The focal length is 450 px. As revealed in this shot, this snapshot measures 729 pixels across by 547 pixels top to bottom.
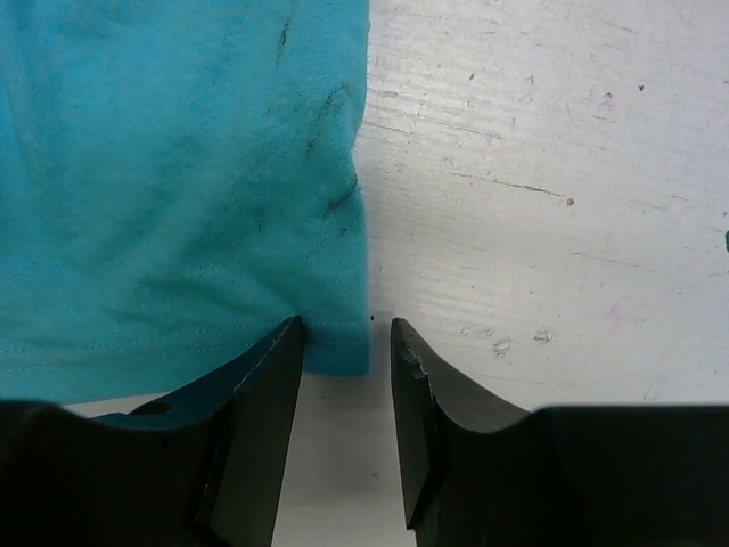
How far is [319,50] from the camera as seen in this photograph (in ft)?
0.41

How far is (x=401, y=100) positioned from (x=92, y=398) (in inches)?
5.46

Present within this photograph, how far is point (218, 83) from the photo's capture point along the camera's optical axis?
0.418 ft

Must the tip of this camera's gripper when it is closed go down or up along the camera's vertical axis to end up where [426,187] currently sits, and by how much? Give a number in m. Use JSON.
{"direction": "up", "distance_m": 0.047}

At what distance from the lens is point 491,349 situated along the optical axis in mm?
160

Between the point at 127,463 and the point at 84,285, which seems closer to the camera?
the point at 127,463

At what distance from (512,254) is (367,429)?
0.267ft

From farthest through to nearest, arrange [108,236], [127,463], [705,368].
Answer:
[705,368] > [108,236] > [127,463]

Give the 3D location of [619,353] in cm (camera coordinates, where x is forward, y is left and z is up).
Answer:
(16.4, -9.4, -2.7)

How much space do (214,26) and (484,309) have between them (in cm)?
12.1

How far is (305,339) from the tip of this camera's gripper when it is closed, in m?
0.01

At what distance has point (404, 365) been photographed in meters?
0.11

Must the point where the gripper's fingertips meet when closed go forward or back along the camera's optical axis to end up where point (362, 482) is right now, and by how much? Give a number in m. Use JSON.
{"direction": "forward", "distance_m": 0.021}

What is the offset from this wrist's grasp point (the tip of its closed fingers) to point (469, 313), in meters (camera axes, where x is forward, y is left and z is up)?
(0.007, -0.043, 0.005)

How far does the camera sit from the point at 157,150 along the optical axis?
5.13 inches

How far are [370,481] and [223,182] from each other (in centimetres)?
12.1

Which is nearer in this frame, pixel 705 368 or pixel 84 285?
pixel 84 285

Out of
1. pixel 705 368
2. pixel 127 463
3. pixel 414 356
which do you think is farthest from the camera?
pixel 705 368

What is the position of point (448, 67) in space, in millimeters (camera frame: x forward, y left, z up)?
(136, -26, 65)

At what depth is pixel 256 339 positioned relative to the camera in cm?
14.9

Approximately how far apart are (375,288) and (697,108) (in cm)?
12.1

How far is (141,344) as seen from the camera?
145mm

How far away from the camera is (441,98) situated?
13.8 cm

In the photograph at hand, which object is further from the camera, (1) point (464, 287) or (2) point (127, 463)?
(1) point (464, 287)

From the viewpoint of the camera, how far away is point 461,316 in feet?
0.51

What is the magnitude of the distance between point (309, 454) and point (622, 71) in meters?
0.17

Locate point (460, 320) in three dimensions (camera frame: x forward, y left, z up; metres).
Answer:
(0.156, -0.034, -0.014)
